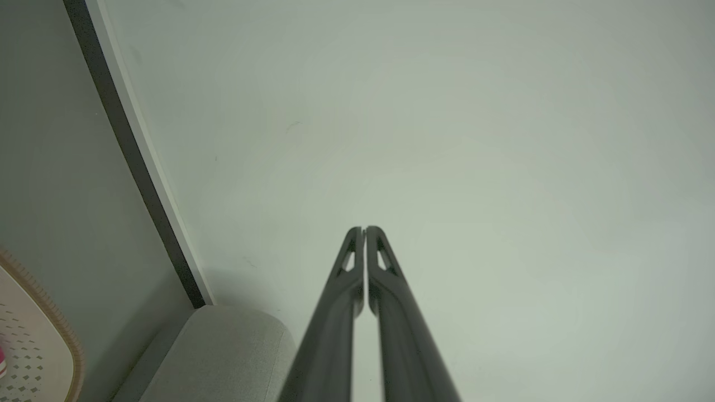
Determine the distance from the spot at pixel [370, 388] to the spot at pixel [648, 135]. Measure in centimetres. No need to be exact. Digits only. 113
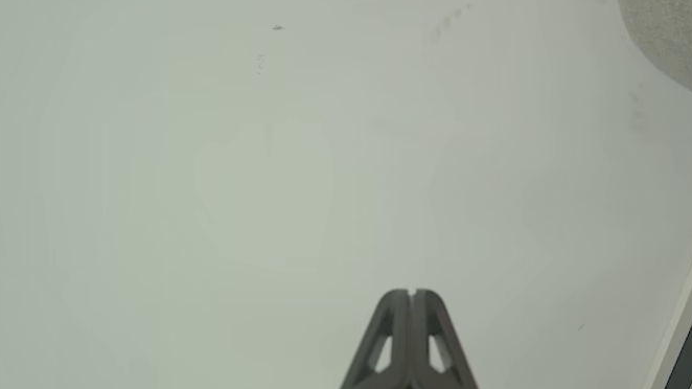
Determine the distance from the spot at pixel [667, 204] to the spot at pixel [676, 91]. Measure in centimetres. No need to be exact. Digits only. 13
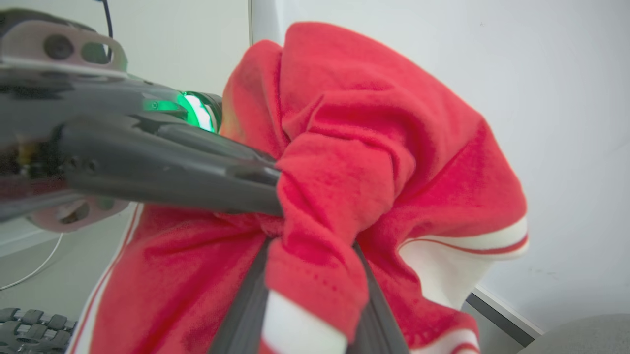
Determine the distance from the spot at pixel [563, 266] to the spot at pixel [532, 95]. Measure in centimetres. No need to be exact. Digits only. 33
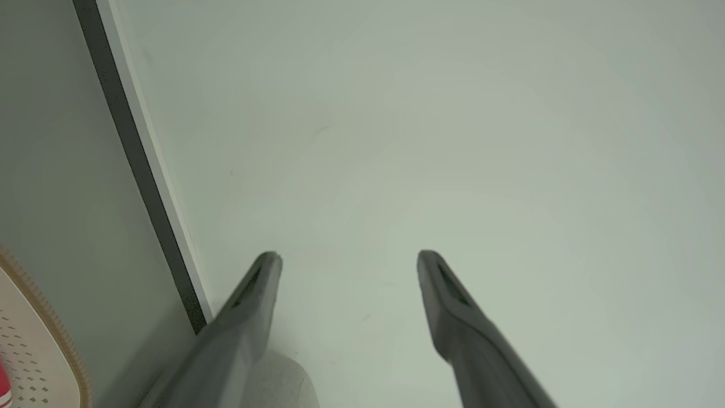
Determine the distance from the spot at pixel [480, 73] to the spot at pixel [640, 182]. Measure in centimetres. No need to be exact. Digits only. 33
